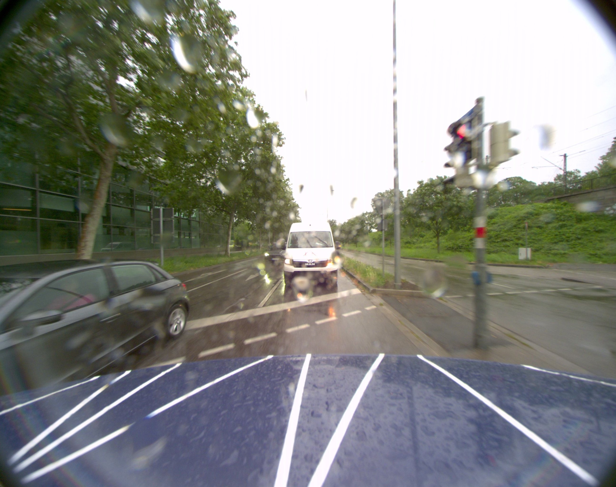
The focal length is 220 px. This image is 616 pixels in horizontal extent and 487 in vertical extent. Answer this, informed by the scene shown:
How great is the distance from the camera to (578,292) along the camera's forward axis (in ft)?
23.9

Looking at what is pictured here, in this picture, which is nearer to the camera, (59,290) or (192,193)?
(59,290)

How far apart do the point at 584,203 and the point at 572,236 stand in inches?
254

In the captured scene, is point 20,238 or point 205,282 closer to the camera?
point 205,282

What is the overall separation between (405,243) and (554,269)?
27672 mm

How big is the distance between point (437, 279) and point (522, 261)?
37.2 feet

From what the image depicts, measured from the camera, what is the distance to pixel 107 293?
264 cm

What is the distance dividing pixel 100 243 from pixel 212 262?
205 feet

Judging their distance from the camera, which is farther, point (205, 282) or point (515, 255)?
point (515, 255)

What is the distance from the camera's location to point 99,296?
263cm

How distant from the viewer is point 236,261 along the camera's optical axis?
21.1 metres

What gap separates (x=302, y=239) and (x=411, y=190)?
20.2 meters

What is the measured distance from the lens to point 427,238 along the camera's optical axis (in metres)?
36.5

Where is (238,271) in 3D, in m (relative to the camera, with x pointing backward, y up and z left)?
(-13.74, -1.62, 4.51)

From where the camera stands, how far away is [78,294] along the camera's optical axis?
249 centimetres

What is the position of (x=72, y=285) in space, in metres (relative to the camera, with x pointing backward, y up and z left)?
(-2.34, -0.43, 2.56)

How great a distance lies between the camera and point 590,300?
6222mm

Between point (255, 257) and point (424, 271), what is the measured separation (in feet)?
66.2

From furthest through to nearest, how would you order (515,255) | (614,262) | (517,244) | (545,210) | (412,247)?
(412,247)
(545,210)
(517,244)
(515,255)
(614,262)

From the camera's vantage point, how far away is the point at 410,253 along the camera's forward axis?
2789cm

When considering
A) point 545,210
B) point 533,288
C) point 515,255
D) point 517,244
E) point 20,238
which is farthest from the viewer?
point 20,238

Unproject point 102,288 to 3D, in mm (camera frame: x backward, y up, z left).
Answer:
(-2559, -501, 2447)

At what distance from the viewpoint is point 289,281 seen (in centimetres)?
746
